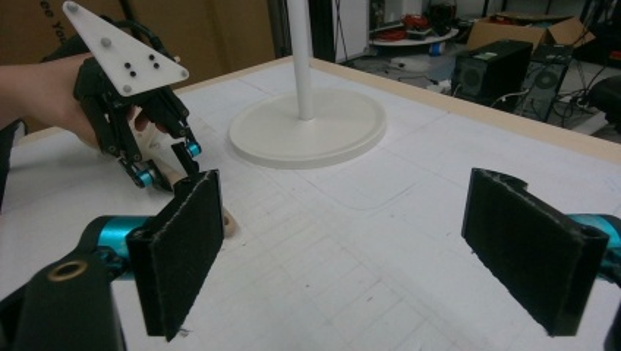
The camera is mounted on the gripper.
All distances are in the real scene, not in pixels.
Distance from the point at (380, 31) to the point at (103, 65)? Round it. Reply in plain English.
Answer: Somewhere around 2.98 metres.
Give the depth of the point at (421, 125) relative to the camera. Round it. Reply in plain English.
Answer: Around 0.40 metres.
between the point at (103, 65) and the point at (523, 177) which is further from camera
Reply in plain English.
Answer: Farther: the point at (523, 177)
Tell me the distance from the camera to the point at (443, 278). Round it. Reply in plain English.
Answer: 0.22 metres.
